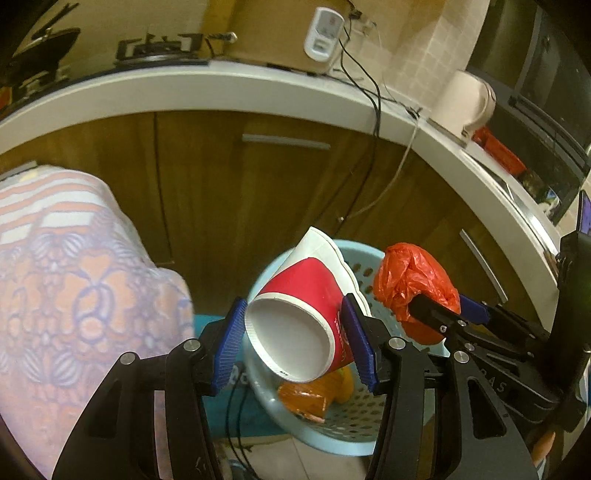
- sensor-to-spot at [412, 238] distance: 17 inches
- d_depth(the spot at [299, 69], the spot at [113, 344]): 10 inches
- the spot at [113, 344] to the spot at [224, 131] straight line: 11 inches
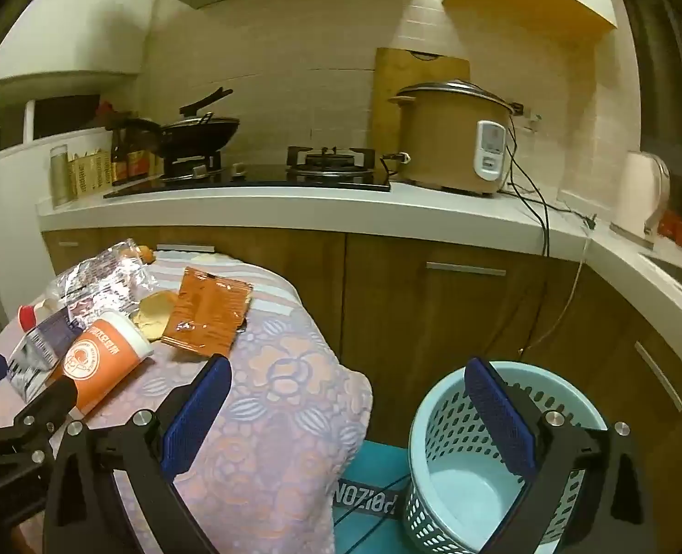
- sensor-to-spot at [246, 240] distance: 18 inches
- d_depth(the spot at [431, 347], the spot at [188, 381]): 11 inches
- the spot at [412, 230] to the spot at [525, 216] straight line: 9 inches
